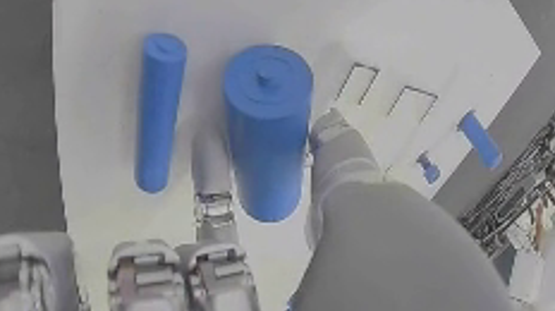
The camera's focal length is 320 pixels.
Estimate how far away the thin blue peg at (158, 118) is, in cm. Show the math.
Physical size ≈ 5.3 cm
Edges: (152, 193), (165, 35)
Size in pixels = √((165 − 152)² + (193 − 35)²) = 159 px
Depth = focal length × physical size ÷ size in pixels = 320 × 5.3 ÷ 159 = 10.7 cm
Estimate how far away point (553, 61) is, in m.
0.32
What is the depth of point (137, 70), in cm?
10.1
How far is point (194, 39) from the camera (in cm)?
10.4
